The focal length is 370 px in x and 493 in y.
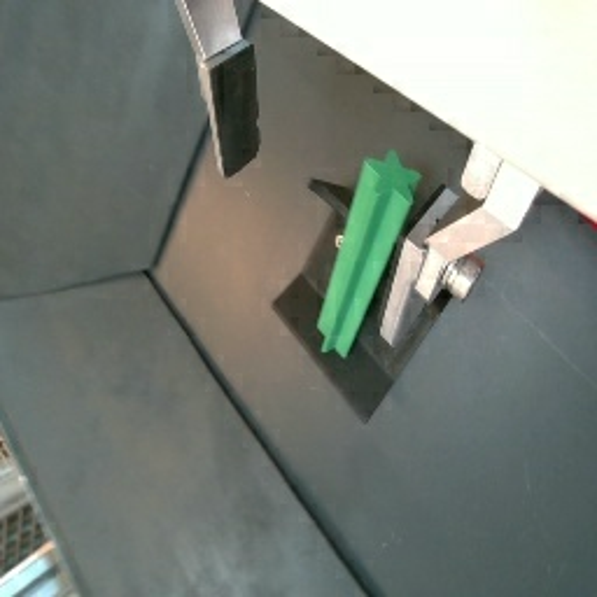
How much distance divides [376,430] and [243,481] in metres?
0.152

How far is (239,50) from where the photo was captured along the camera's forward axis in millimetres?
143

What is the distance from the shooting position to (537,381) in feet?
0.922

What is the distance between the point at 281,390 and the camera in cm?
39.9

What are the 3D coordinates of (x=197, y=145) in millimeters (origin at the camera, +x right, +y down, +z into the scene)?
(-110, -134, 423)

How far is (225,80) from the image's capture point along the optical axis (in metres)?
0.144

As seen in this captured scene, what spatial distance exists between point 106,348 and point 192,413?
0.420 feet

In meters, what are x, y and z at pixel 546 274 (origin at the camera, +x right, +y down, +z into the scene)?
(0.192, -0.014, 0.272)

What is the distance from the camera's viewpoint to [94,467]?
1.305ft

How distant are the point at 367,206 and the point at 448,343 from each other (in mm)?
137

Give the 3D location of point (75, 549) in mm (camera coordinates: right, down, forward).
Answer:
(-223, 194, 371)

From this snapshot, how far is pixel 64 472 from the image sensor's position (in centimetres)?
39.5

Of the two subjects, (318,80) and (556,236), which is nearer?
(556,236)

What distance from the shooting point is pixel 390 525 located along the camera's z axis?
0.352 metres

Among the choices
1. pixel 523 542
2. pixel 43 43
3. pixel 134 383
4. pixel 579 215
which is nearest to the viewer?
pixel 579 215

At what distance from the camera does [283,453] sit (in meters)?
0.406

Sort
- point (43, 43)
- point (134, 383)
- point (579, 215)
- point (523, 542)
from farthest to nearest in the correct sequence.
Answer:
point (134, 383) → point (43, 43) → point (523, 542) → point (579, 215)

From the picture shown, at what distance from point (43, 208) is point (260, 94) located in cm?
27.6

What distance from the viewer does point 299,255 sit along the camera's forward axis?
0.372m

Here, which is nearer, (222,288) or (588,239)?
(588,239)

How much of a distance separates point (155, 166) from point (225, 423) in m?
0.237

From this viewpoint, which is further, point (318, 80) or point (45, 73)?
point (45, 73)

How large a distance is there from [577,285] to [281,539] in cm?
31.5
